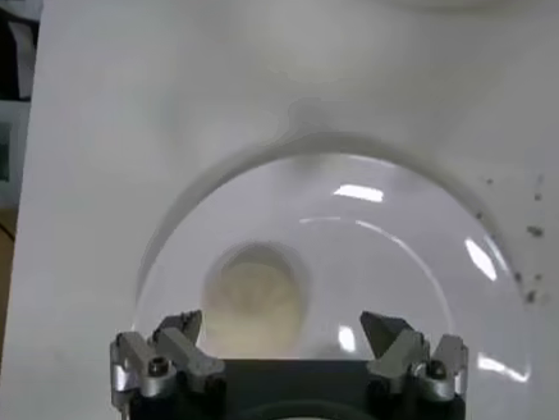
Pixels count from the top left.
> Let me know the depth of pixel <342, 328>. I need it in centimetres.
34.7
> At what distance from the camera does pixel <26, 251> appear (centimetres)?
34.2
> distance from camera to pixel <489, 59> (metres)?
0.379
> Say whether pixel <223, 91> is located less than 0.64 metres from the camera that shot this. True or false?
true
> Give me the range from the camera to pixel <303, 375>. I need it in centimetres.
15.5
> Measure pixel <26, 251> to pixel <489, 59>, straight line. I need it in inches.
17.1
